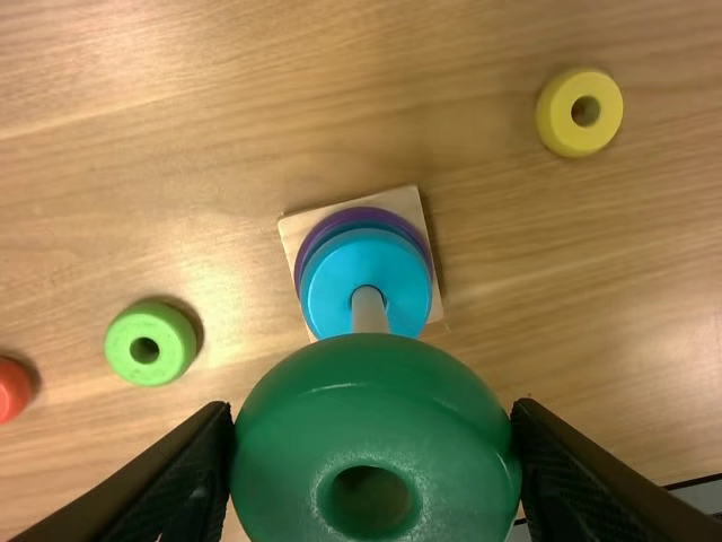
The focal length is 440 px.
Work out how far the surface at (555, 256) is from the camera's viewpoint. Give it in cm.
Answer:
28.8 cm.
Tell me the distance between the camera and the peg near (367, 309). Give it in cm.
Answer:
17.4 cm.
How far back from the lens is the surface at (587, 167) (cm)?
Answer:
27.6 cm.
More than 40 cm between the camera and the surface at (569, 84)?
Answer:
No.
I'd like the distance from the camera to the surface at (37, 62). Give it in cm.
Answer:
24.4 cm.
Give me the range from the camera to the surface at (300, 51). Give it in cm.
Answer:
25.1 cm.
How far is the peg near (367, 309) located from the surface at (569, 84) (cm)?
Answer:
17.8 cm.
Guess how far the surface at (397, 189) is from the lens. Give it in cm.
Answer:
25.5 cm.
